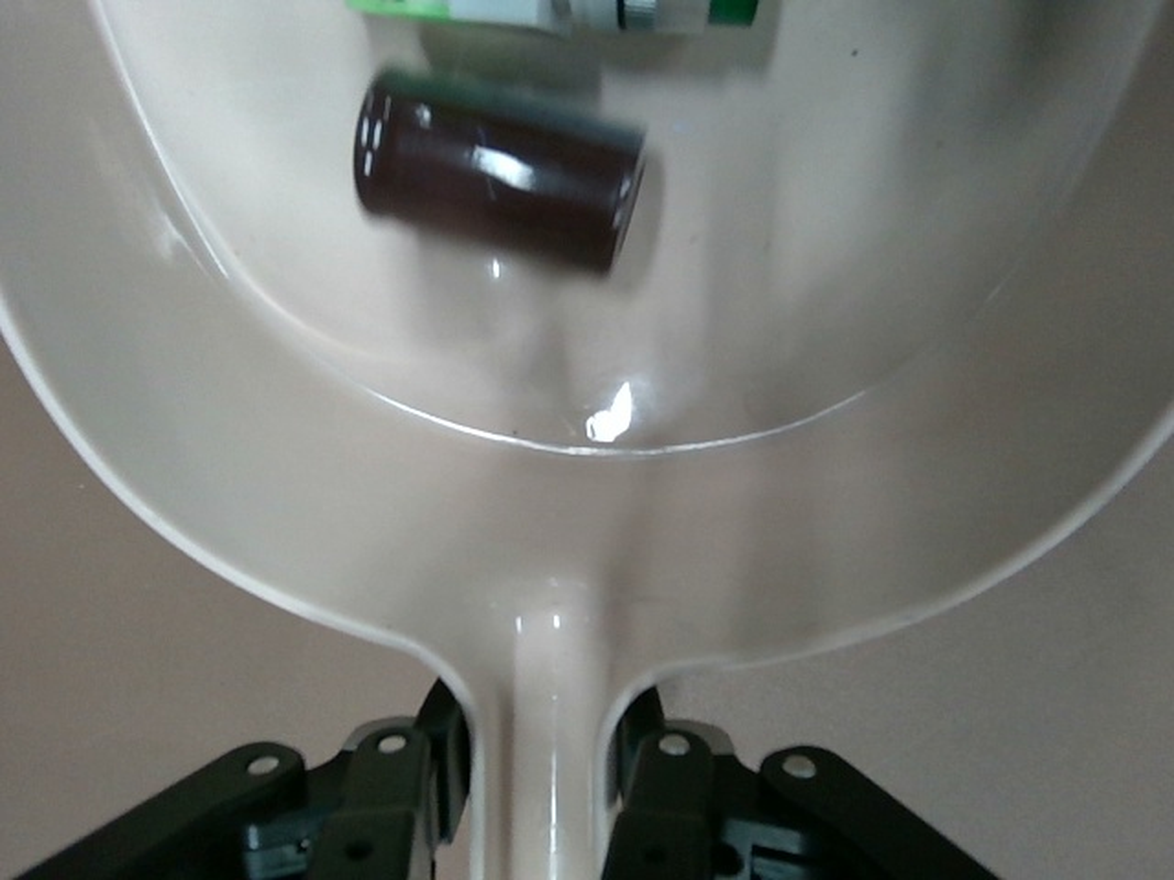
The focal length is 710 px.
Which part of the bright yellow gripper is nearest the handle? The gripper is black, not yellow
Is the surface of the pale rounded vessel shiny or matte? Shiny, with bright reflections
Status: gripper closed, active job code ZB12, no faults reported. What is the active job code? ZB12
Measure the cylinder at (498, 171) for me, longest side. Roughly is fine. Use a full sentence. The true length of the cylinder at (498, 171), not its pixel size, is 6 centimeters.
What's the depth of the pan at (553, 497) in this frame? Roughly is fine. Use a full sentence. Measured from the camera, the pan at (553, 497) is 18 centimeters away.
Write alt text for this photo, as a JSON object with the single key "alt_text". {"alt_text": "A robot gripper holding a pale, glossy pan-like object by its handle, with a couple of items lying inside it"}
